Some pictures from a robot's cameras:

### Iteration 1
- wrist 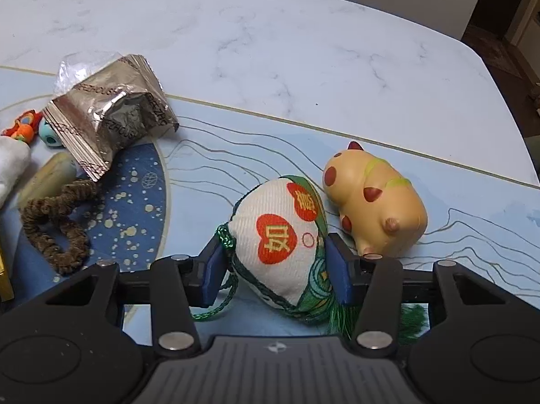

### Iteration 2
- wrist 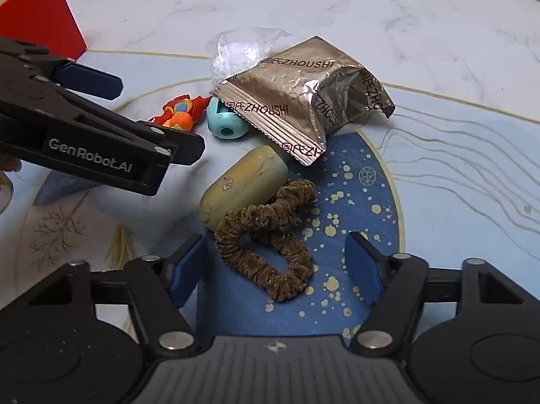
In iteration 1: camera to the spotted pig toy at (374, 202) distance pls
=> Approximately 0.174 meters
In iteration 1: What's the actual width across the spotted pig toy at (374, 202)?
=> Approximately 0.047 meters
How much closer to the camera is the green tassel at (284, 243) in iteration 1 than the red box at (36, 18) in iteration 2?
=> 0.112 meters
